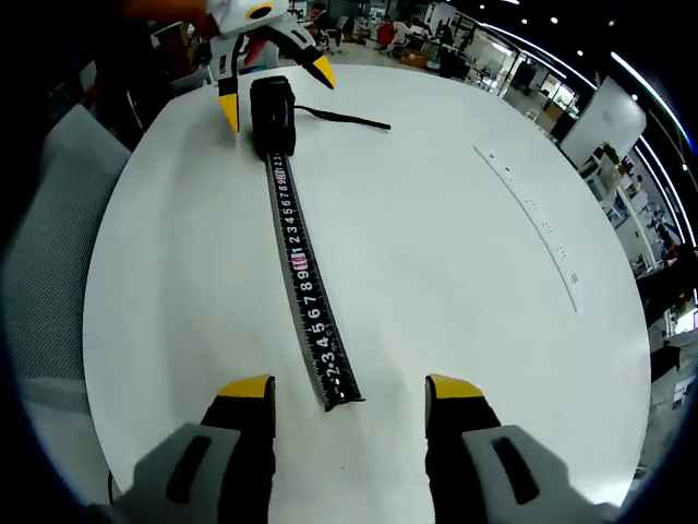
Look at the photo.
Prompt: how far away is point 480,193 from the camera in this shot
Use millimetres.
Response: ~248 millimetres

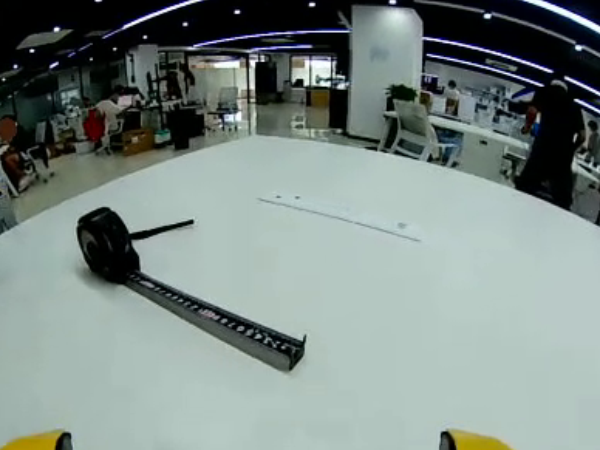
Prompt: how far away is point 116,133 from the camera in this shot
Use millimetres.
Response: ~4438 millimetres

